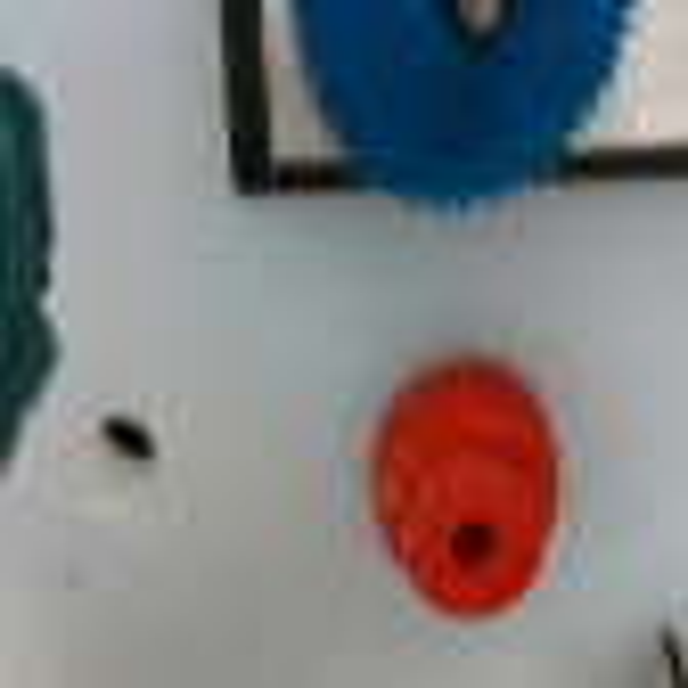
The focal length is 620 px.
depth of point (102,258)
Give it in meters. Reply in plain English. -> Point (102,258) lies at roughly 0.317 meters from the camera.
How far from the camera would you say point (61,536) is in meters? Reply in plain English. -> The range from the camera to point (61,536) is 0.368 meters.
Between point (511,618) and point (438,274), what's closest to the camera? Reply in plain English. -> Of point (511,618) and point (438,274), the camera is closer to point (438,274).
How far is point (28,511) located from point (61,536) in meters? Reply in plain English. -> The real-world distance between point (28,511) and point (61,536) is approximately 0.027 meters.
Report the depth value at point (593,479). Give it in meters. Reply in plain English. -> The camera depth at point (593,479) is 0.347 meters.
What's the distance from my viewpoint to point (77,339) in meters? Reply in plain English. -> The estimated depth of point (77,339) from the camera is 0.331 meters.
